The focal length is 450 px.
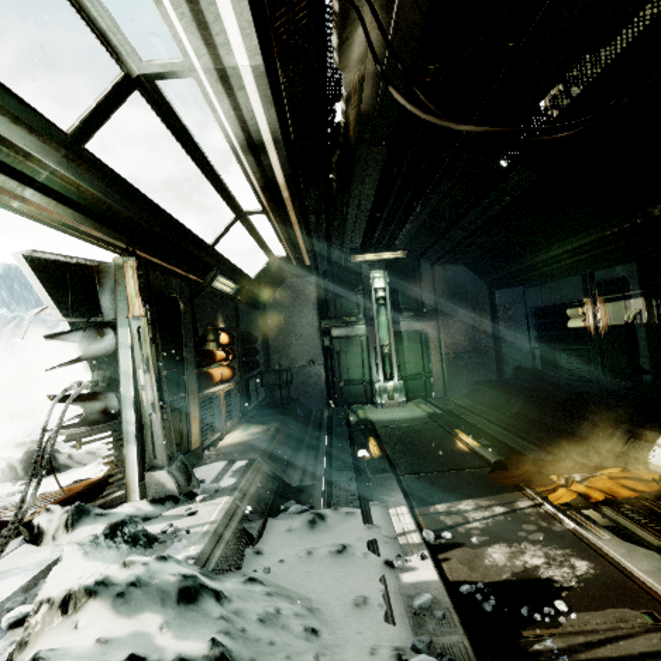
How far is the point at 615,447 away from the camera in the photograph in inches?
256

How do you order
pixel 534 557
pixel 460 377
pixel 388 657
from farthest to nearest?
pixel 460 377 → pixel 534 557 → pixel 388 657

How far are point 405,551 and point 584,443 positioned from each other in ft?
14.5

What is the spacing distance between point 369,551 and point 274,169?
414 centimetres

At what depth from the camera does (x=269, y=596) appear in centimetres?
335

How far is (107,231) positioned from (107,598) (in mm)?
3028

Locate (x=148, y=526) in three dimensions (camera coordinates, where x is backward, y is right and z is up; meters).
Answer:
(-4.38, -1.71, -1.84)

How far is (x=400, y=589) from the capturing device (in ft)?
12.0

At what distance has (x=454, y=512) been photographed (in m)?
5.17

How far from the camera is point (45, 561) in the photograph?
12.5 feet

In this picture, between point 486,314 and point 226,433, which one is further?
point 486,314

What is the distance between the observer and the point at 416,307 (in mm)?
13834

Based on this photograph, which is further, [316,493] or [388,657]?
[316,493]

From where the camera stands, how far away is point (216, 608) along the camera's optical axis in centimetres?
293

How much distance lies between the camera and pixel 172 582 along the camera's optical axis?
116 inches

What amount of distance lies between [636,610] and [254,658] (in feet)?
8.54

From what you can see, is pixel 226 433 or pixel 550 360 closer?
pixel 226 433

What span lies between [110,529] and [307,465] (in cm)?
416

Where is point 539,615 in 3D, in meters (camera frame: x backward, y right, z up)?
(-3.22, 1.45, -1.97)

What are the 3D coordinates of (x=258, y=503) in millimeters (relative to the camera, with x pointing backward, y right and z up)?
(-5373, -831, -2006)

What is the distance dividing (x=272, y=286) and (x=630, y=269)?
28.1 feet

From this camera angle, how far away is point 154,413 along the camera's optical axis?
4930 mm

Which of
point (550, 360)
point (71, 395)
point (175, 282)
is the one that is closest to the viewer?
point (71, 395)
